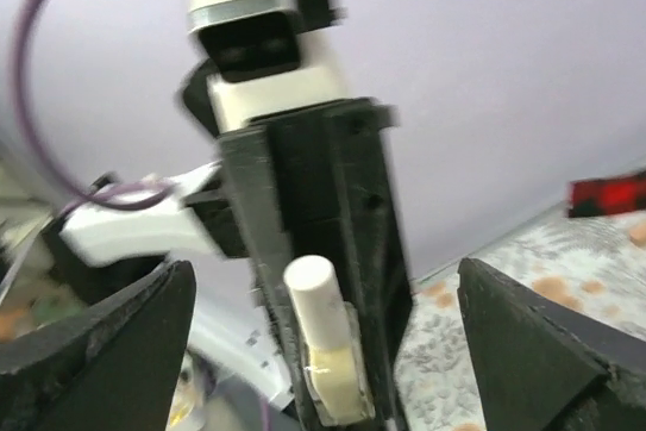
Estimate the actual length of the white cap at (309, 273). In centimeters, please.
Roughly 3.3 centimeters.

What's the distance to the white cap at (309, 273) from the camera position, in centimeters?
It's roughly 16.4 centimeters from the lens.

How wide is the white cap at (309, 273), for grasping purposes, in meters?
The white cap at (309, 273): about 0.015 meters.

